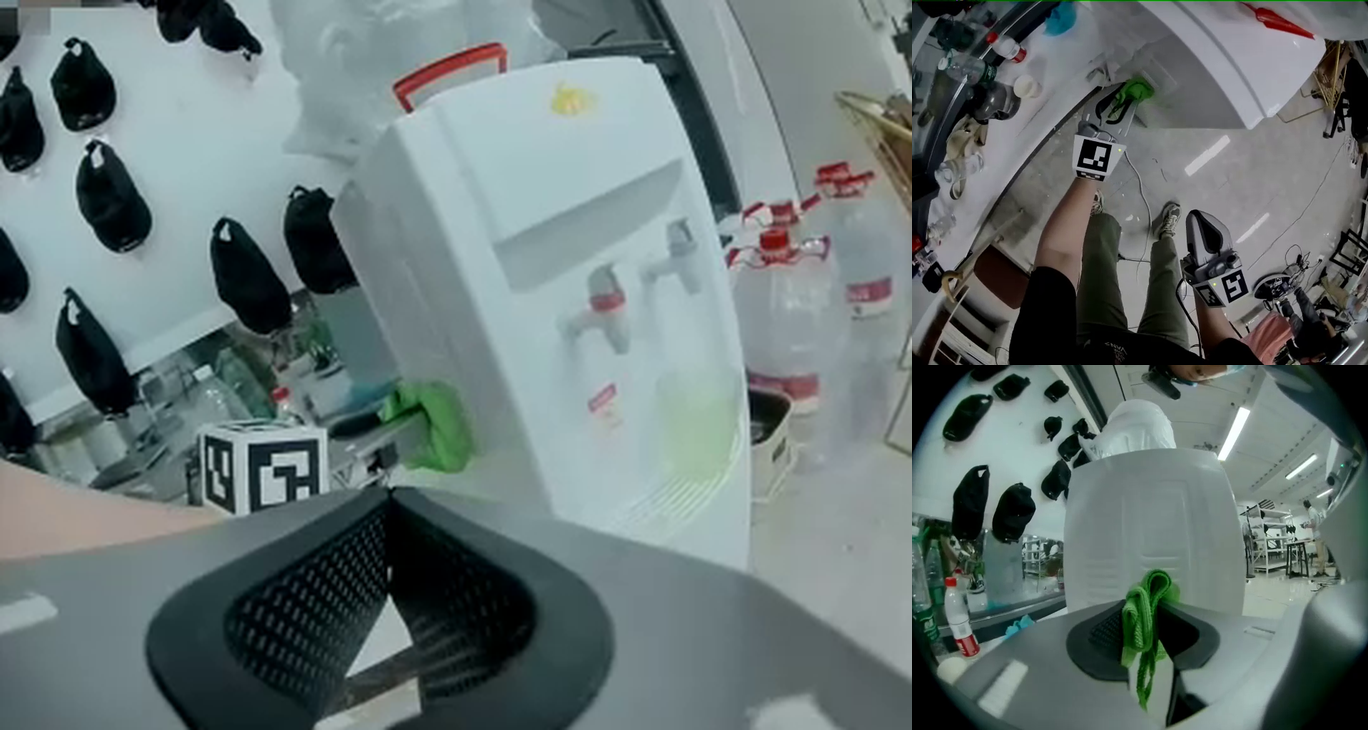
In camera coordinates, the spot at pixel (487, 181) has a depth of 21.8 cm.
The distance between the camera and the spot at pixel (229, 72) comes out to 62.6 cm.
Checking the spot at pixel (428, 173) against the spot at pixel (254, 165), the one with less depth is the spot at pixel (428, 173).
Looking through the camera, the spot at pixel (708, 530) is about 33.1 cm away.
